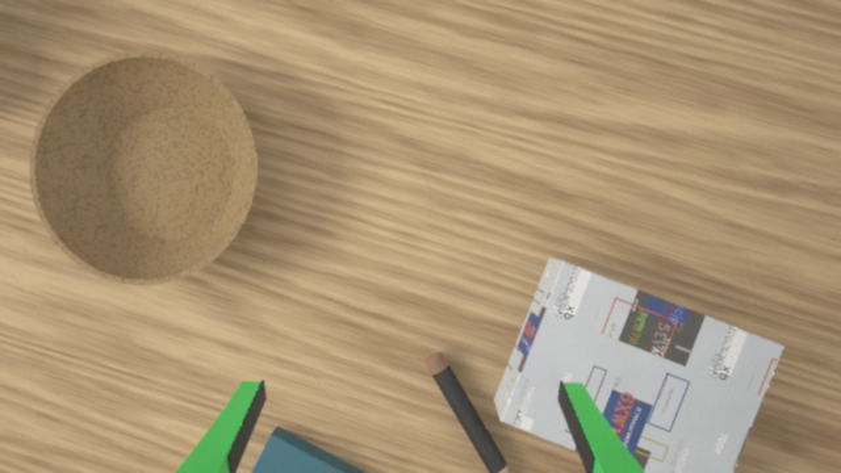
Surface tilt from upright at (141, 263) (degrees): 38°
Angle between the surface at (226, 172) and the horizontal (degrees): 2°
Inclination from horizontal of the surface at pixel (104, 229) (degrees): 46°
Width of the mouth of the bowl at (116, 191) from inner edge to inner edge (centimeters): 11.1 centimeters
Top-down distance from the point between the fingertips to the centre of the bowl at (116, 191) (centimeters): 16.2 centimeters
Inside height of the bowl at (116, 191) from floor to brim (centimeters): 2.6 centimeters
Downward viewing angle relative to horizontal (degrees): 87°
